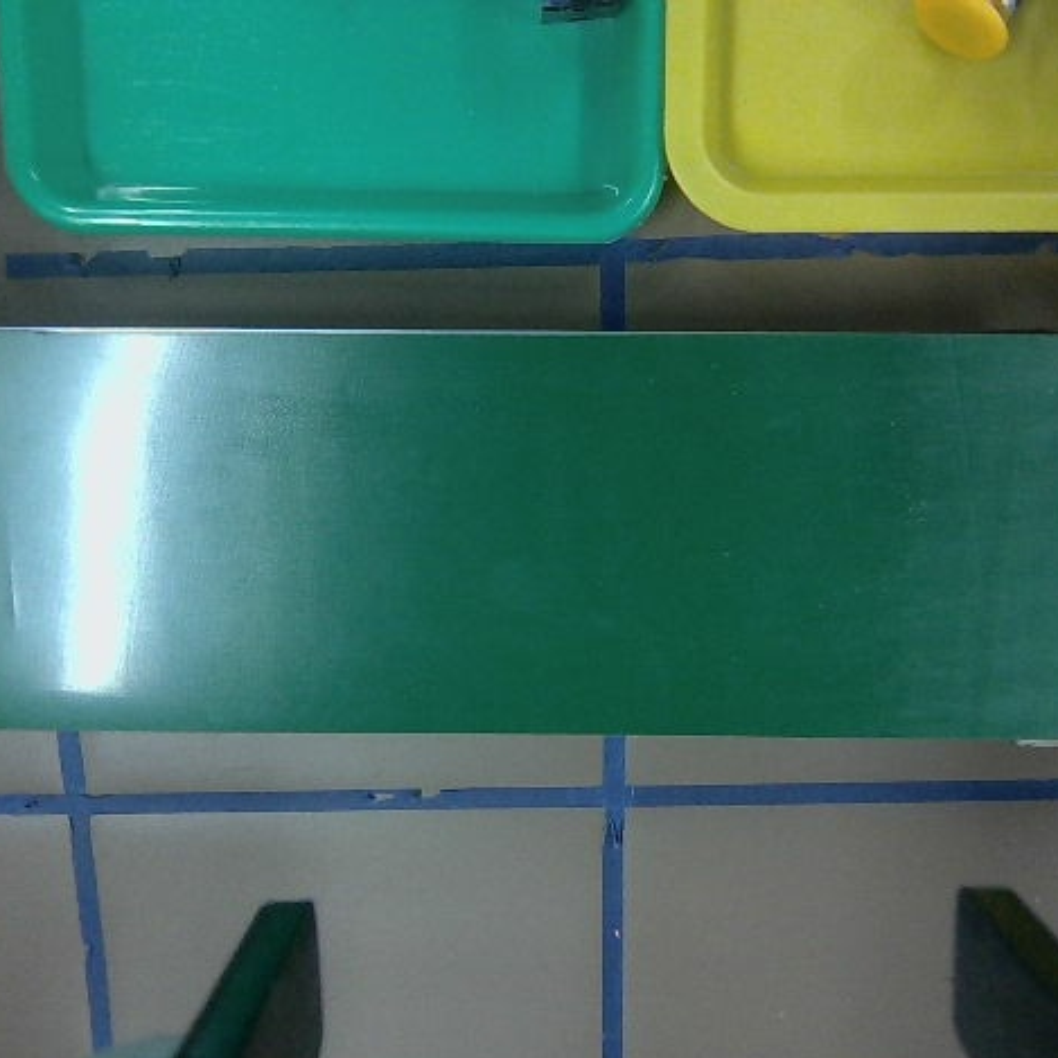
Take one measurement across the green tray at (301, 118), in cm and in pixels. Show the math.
True size ≈ 24.9 cm
Edges: (5, 120), (659, 120)
Size in pixels = 659 - 5 = 654 px
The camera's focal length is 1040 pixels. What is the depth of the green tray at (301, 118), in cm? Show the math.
Distance from the camera = focal length · true size / size in pixels = 1040 · 24.9 / 654 = 39.6 cm
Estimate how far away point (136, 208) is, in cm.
40.1
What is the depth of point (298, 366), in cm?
36.9
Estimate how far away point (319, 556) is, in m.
0.382
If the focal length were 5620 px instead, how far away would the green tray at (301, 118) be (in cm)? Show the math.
Distance from the camera = focal length · true size / size in pixels = 5620 · 24.9 / 654 = 214.0 cm
